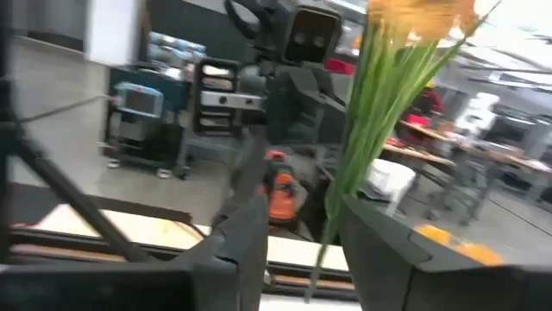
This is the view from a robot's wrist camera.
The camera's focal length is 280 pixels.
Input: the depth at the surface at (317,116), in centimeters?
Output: Roughly 19.0 centimeters.
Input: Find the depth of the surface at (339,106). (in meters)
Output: Around 0.179 meters.
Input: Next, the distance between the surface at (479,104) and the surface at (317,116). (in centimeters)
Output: Around 362.1 centimeters, point to point.
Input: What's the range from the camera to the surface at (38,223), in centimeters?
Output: Roughly 51.7 centimeters.
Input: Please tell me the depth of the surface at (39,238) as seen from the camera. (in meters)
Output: It's 0.474 meters away.
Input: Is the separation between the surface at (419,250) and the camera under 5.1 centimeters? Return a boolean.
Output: false
